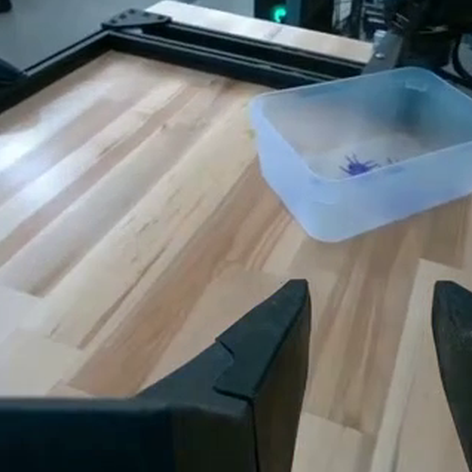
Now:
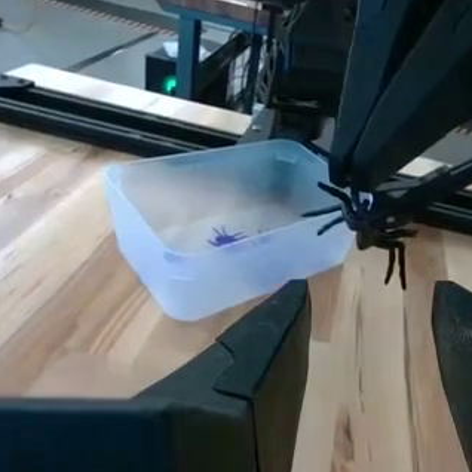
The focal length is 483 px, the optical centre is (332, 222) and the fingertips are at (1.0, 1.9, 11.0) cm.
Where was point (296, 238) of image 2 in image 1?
[427, 167]
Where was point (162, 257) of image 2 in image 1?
[309, 182]
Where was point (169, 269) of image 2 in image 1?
[315, 193]
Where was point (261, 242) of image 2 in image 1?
[396, 171]
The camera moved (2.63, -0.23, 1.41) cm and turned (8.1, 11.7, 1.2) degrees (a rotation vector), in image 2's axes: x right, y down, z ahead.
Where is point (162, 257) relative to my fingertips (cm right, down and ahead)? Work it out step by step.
Match in image 1: (309, 182)
Lens distortion: small
Without the rotation = (309, 182) rotated by (-8.1, -11.7, -1.2) degrees = (208, 252)
Parallax in x = 208 − 162 = 46 px
Pixels from centre = 208 − 332 = -124 px
Depth = (focal length × move right − pixels from centre × move ahead) ÷ parallax = (483 × 2.63 − (-124) × 1.41) ÷ 46 = (1270.29 − (-174.84)) ÷ 46 = 1445.13 ÷ 46 = 31.4 cm
Right of the camera = (x − centre x) × depth ÷ focal length = (162 − 332) × 31.4 ÷ 483 = -11.1 cm
Down from the camera = (y − centre y) × depth ÷ focal length = (257 − 222) × 31.4 ÷ 483 = 2.3 cm
Offset = (right, down, depth) − fingertips = (-11.1, 2.3, 31.4) − (1.0, 1.9, 11.0) = (-12.1, 0.4, 20.4) cm
Between the fingers? no
